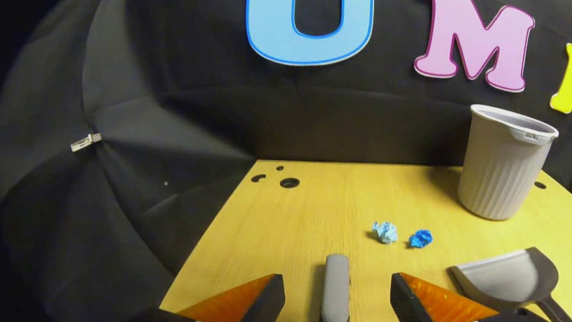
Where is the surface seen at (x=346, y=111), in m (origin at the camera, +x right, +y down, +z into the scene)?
(0.141, -0.137, 0.536)

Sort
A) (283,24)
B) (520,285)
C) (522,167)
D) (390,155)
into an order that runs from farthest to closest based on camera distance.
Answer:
(390,155) > (283,24) > (522,167) > (520,285)

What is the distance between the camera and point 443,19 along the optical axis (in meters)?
0.34

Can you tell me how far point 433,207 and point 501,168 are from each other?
0.659 feet

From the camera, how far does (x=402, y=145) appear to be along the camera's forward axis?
0.56m

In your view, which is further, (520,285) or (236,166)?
(236,166)

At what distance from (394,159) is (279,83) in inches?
14.88

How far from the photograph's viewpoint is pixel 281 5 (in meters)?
0.40

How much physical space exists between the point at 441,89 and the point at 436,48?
0.12 metres

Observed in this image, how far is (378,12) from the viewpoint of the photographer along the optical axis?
37.6cm

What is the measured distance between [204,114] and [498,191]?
739 millimetres

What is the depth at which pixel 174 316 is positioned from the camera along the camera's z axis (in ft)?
0.27

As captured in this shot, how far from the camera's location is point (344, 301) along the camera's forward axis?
237 millimetres

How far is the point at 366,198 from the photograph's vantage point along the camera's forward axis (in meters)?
0.53

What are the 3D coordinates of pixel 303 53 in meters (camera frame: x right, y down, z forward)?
(0.027, -0.263, 0.461)

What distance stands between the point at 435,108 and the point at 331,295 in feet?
1.70

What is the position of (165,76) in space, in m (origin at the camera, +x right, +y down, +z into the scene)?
(-0.340, -0.255, 0.540)

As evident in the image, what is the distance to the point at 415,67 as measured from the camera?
429 millimetres

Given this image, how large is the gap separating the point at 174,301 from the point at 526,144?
0.71 m

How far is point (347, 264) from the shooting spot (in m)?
0.30

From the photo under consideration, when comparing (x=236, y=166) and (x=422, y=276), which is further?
(x=236, y=166)

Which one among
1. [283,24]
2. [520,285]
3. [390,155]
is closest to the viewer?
[520,285]

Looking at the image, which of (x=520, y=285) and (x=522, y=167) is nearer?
(x=520, y=285)
